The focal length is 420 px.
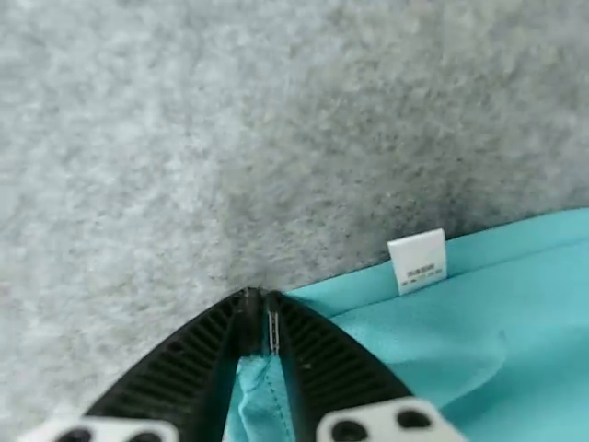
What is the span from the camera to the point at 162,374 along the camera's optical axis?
0.292 ft

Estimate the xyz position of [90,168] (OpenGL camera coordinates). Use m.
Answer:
(-0.047, 0.012, -0.103)

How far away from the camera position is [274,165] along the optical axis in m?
0.10

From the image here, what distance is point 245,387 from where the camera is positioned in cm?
12.3

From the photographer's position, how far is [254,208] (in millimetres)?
109

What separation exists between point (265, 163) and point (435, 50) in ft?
0.15

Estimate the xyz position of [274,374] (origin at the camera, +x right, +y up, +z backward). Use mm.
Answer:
(-3, -46, -122)

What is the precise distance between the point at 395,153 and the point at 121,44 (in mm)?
66

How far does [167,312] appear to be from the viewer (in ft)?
0.41

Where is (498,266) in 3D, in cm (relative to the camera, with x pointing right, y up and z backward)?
(5.9, -1.4, -11.8)

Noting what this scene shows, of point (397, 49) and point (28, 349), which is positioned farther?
point (28, 349)

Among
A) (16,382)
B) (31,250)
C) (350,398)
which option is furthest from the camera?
(16,382)

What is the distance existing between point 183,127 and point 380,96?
0.05 meters

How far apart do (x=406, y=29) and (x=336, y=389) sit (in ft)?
0.25

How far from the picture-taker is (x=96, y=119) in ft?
0.32

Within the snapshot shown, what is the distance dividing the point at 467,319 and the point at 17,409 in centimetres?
14.8

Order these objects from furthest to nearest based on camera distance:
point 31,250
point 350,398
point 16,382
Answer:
point 16,382 > point 31,250 > point 350,398

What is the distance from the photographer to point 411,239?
11.4cm

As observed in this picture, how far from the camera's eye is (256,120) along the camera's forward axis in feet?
0.32

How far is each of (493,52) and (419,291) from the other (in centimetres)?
6.4

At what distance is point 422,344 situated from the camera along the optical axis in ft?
0.40

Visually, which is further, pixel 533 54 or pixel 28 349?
pixel 28 349

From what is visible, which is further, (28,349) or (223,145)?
(28,349)
